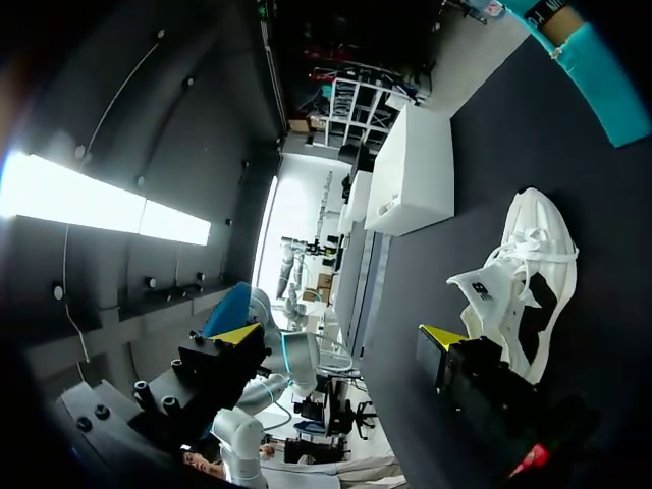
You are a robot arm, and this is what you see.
Let me know the depth of the point at [344, 115].
~3.4 meters

How far does the point at [192, 213] lie from the point of view of this shot?
~3.0 meters

Estimate the camera's range to the point at [175, 129].
~1.9 meters

I need the actual distance from the point at [344, 115] to the point at [337, 271], not the on-screen one.
~3.0 meters

What's the camera's distance to the point at [312, 95]?
~2.8 meters

i need the depth for the point at [337, 271]
~4.1 meters

